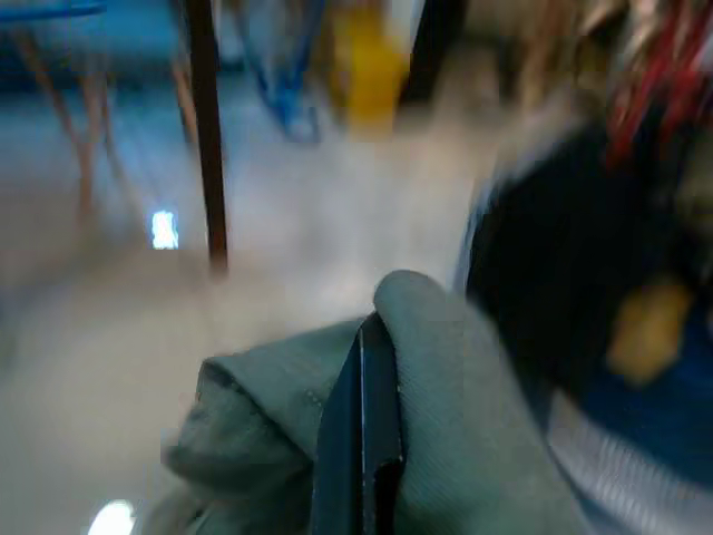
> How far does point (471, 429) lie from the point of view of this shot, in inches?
3.0
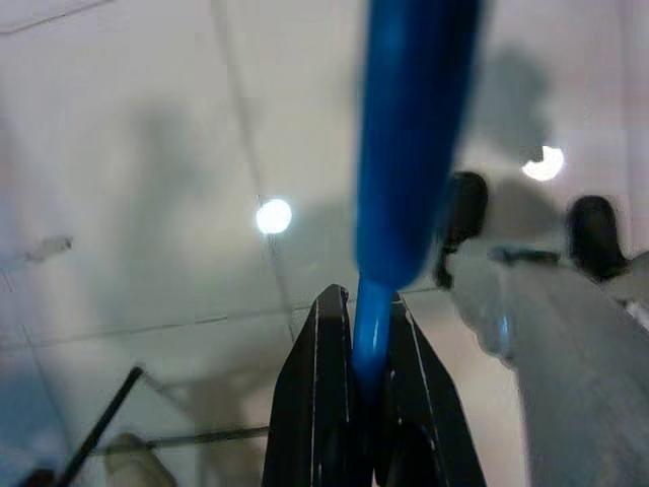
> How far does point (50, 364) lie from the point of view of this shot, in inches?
33.5
